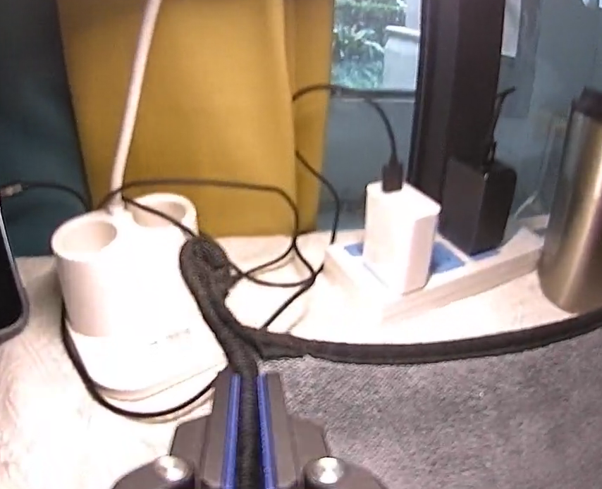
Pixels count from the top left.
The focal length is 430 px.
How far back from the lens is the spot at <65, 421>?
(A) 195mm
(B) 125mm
A
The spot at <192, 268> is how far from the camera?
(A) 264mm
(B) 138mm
B
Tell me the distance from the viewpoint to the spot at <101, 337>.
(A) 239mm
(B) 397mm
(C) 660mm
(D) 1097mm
A
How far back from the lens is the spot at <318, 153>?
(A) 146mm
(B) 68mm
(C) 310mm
C
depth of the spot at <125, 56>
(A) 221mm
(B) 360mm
A
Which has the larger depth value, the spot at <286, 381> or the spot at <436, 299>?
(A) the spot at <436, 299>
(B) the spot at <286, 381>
A
